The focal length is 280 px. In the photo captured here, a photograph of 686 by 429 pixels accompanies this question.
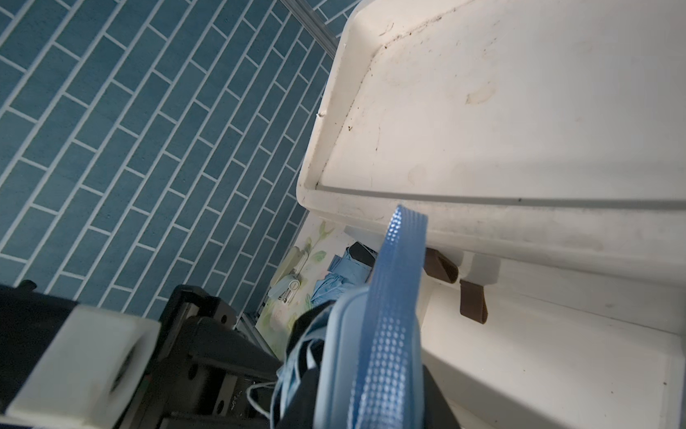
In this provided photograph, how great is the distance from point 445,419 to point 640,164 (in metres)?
0.110

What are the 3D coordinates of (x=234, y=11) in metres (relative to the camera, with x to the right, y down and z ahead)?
(-0.247, -0.433, 0.658)

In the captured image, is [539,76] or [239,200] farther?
[239,200]

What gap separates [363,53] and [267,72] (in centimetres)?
52.1

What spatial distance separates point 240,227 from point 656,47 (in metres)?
0.749

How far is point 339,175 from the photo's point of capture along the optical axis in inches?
9.57

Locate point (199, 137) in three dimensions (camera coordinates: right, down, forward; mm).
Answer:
(-324, -162, 656)

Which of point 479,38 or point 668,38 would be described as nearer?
point 668,38

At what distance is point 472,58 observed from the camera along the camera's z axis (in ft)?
0.602

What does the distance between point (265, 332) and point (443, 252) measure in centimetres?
59.6

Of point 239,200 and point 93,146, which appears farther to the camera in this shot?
point 239,200

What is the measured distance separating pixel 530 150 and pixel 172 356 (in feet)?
0.641

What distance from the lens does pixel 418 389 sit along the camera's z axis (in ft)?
0.216

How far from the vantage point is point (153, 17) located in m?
0.579

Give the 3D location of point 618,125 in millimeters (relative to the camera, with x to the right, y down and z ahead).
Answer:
(112, -34, 106)

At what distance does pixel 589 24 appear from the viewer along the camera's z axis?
135mm

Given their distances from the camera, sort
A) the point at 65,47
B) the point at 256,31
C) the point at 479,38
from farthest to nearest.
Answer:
the point at 256,31, the point at 65,47, the point at 479,38

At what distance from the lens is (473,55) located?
18.4cm

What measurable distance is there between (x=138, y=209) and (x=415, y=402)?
707mm

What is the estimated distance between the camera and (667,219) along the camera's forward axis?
0.266ft

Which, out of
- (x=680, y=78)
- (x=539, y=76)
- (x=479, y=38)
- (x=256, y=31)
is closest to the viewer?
(x=680, y=78)

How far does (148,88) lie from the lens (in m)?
0.591

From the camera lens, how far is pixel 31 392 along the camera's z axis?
0.086m
